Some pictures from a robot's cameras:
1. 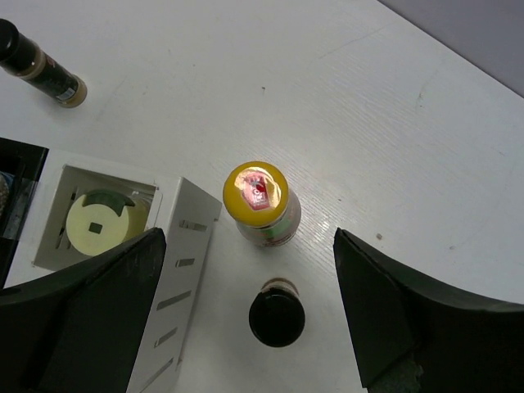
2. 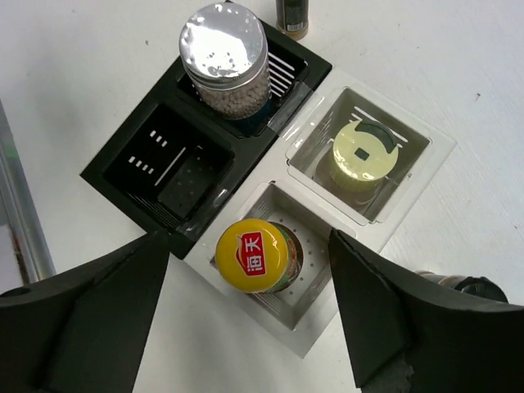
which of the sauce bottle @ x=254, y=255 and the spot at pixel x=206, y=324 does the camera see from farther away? The spot at pixel x=206, y=324.
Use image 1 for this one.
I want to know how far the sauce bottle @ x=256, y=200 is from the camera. 15.6 centimeters.
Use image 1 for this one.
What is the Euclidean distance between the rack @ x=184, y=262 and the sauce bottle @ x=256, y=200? 13.8 centimeters.
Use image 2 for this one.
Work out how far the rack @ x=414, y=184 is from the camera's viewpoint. 22.5 centimeters.
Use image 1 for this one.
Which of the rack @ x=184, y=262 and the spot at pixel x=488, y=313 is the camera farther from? The rack @ x=184, y=262.
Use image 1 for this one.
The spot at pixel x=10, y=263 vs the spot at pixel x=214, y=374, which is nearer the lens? The spot at pixel x=10, y=263.
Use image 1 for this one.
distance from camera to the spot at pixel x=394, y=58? 36.0 centimeters.
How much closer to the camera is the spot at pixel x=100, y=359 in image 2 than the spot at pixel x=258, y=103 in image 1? 27.6 centimeters.
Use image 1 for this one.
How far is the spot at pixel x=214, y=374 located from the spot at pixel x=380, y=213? 24.1 centimeters.
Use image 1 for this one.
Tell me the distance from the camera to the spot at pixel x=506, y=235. 32.4 centimeters.
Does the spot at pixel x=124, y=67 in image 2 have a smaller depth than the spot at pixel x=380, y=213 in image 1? No.
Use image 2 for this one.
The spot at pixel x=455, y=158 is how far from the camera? 35.4 centimeters.
